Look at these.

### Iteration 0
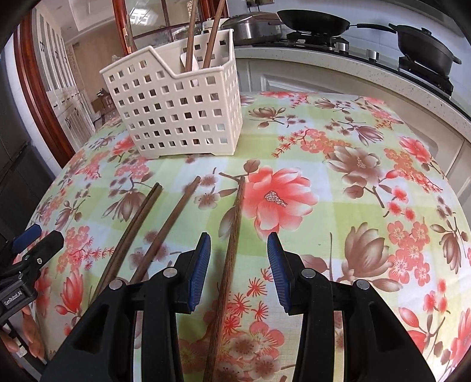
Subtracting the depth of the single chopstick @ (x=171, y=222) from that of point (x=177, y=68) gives 2.6 centimeters.
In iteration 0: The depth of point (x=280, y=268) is 8.5 centimeters.

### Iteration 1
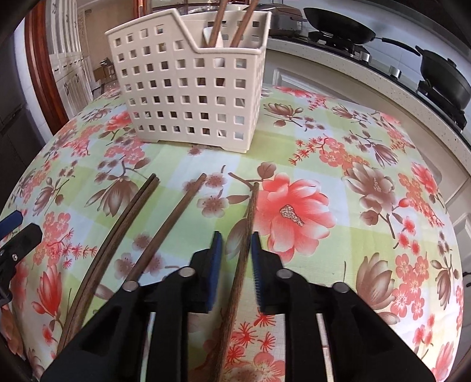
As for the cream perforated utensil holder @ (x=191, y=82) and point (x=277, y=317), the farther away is the cream perforated utensil holder @ (x=191, y=82).
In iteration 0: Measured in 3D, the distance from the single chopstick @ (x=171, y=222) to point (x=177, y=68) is 18.8 centimeters.
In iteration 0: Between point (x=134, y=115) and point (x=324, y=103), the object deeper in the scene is point (x=324, y=103).
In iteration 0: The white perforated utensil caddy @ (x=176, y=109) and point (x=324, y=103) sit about 28.9 centimeters from each other.
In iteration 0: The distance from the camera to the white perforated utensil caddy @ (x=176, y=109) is 18.1 centimeters.
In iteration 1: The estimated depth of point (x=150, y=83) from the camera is 14.4 centimeters.
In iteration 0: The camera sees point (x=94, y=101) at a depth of 357.5 centimeters.
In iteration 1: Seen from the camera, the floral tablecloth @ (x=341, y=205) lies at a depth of 15.3 centimeters.
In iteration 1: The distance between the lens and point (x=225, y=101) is 14.8 centimeters.
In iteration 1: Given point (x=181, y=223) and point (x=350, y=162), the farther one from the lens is point (x=350, y=162).
